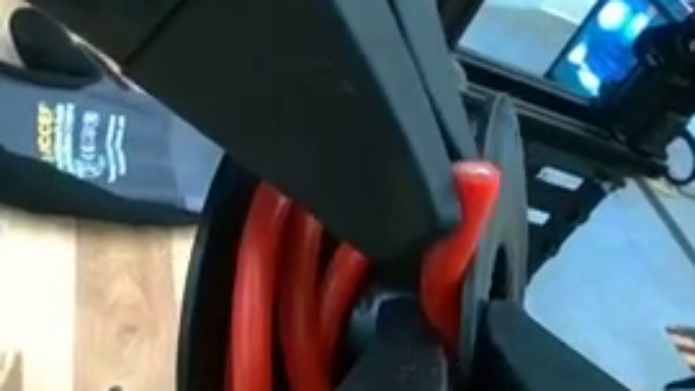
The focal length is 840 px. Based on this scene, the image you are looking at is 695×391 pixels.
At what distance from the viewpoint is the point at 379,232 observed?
0.091 metres

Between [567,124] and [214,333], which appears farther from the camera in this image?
[567,124]

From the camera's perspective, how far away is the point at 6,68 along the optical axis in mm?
387

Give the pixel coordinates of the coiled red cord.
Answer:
(292, 330)

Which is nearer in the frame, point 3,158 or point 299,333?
point 299,333

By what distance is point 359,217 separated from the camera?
9.2cm

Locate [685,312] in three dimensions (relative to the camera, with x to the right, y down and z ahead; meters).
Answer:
(0.934, 0.324, 2.278)

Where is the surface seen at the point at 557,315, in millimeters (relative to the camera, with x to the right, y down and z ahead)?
(495, 283, 1959)

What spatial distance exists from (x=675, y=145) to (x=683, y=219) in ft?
7.379

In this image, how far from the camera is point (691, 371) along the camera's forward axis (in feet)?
6.749

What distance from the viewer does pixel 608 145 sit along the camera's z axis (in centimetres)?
70.0

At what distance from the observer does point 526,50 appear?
2963mm

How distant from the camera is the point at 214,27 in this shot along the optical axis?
0.292 feet

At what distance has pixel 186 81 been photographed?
3.67 inches

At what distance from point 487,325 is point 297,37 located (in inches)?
1.49

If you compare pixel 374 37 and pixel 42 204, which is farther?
pixel 42 204

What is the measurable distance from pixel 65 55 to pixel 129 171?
0.076 meters

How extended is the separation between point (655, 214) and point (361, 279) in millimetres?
2780
